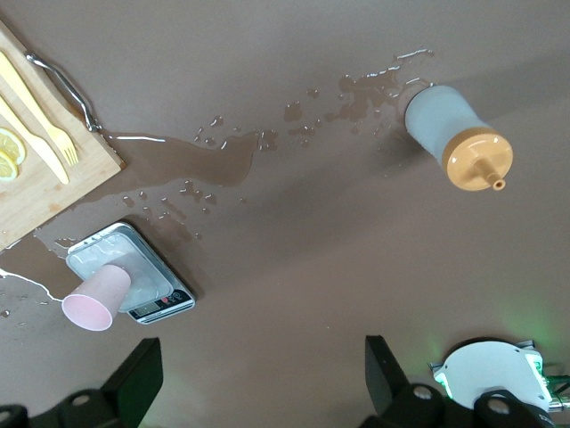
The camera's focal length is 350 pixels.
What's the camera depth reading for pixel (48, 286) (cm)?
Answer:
67.4 centimetres.
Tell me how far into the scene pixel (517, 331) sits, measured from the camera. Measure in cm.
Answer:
60.5 centimetres.
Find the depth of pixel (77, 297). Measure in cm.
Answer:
49.5 centimetres.
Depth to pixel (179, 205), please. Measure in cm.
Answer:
54.1 centimetres.
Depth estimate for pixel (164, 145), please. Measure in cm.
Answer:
49.0 centimetres.
